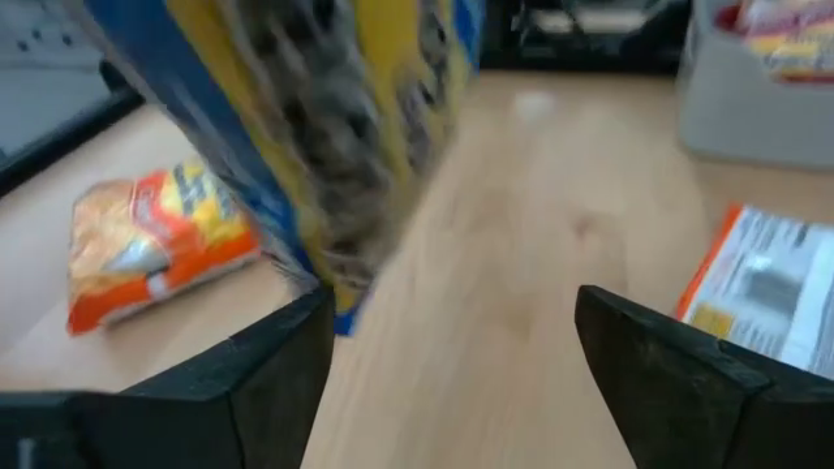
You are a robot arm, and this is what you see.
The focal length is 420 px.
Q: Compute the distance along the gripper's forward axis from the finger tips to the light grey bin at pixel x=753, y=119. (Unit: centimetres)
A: 18.0
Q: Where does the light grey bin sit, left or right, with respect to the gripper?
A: right
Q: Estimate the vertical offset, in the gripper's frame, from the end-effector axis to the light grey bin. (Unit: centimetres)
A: up by 3.6
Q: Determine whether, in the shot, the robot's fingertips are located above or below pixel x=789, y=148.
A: below
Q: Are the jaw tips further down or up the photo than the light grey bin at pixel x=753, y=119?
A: down
